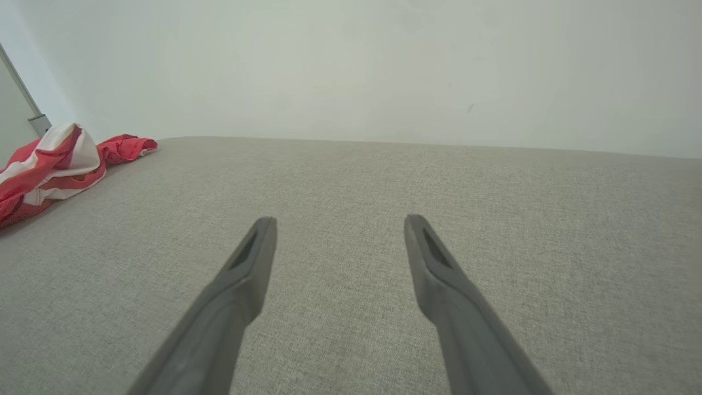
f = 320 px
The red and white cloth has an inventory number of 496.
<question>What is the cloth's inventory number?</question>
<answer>The cloth's inventory number is 496.</answer>
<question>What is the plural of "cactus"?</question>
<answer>The plural of "cactus" is "cacti" or "cactuses".</answer>
<question>Camera distance of the spot @ (351,41)?</question>
<answer>The spot @ (351,41) sits about 541 mm away.</answer>
<question>I'd like to know the distance between the spot @ (351,41) and pixel (73,160).</question>
<answer>Best guess: 436 mm.</answer>
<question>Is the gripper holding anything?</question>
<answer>No, there is nothing between the gripper's fingers.</answer>
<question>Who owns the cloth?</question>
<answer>I can't tell from the photo who owns the cloth.</answer>
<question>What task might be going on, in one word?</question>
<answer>Folding</answer>
<question>So how far away from us is pixel (410,4) in this picture?</question>
<answer>The depth is 481 mm.</answer>
